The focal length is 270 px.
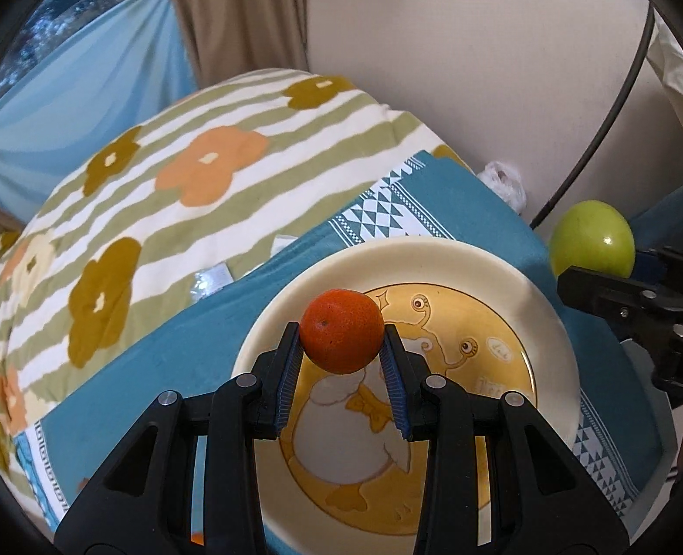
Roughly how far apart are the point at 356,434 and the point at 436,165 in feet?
0.76

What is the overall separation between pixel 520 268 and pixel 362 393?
14.9 cm

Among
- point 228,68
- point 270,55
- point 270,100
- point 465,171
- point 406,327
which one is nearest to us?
point 406,327

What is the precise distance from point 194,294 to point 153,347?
23.7 centimetres

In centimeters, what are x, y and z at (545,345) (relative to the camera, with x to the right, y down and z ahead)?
(12.9, 4.5, 13.0)

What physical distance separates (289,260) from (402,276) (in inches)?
3.18

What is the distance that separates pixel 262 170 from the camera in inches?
19.91

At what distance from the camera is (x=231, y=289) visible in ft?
0.59

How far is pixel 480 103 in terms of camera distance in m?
0.53

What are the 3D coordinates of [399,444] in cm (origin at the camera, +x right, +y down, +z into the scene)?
(3.2, 9.3, 12.6)

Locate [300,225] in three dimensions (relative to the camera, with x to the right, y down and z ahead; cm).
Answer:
(-6.7, -8.5, 43.1)

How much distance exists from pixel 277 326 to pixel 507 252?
175 millimetres

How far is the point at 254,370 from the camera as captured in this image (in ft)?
0.28

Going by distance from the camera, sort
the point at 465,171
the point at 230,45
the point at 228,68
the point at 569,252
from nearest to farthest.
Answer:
the point at 569,252 < the point at 465,171 < the point at 230,45 < the point at 228,68

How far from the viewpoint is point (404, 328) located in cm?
15.8

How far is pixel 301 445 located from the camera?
0.414 feet

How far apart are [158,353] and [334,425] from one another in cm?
13.1

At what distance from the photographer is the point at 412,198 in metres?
0.21

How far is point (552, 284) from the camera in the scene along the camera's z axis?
16.4 cm

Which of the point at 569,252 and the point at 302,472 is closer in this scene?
the point at 569,252

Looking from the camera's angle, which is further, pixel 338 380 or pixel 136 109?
pixel 136 109

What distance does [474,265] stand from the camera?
0.15 meters

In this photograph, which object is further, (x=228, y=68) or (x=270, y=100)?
(x=228, y=68)
